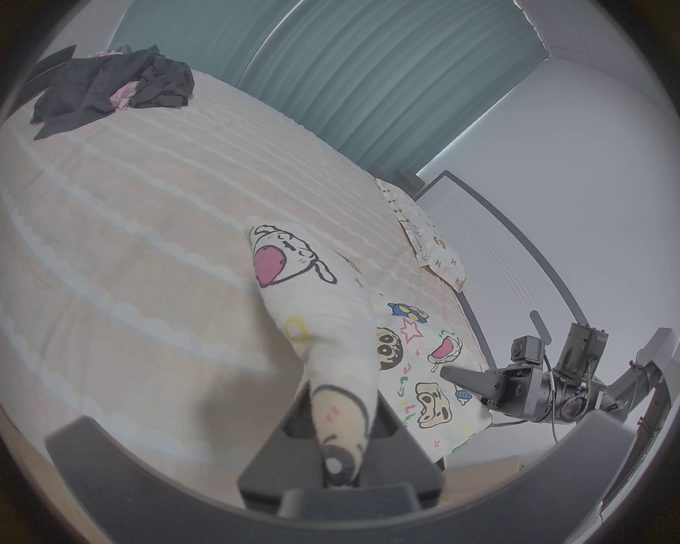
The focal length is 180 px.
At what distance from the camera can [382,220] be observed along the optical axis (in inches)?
26.21

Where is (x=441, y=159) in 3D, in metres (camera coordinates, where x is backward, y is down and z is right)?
(-1.320, -0.980, 0.895)

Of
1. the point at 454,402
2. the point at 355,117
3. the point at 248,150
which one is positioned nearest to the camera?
the point at 454,402

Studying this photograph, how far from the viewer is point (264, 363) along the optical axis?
5.44 inches

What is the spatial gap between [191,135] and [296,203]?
10.27 inches

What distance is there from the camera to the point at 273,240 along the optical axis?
10.0cm

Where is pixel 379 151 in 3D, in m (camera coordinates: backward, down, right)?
(-1.403, -1.047, 0.353)

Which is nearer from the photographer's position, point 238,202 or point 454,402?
point 454,402

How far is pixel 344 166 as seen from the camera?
0.857 metres

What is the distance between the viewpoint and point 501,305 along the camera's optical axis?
64.9cm

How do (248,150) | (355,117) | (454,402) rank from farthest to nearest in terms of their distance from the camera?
(355,117)
(248,150)
(454,402)

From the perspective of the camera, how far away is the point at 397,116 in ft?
3.800

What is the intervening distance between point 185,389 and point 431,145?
199.2 cm

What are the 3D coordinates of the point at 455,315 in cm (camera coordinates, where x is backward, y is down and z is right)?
(-61.4, 16.5, 44.5)

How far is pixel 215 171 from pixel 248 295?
8.77 inches

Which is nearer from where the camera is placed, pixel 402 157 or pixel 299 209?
pixel 299 209

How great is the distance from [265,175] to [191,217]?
20.2cm

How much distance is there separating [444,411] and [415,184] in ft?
5.393

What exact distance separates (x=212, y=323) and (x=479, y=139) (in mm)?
1888

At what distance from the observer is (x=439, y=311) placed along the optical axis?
0.509 metres

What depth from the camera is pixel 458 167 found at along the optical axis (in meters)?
1.132

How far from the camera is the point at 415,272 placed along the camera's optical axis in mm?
562

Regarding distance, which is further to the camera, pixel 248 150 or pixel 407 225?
pixel 407 225
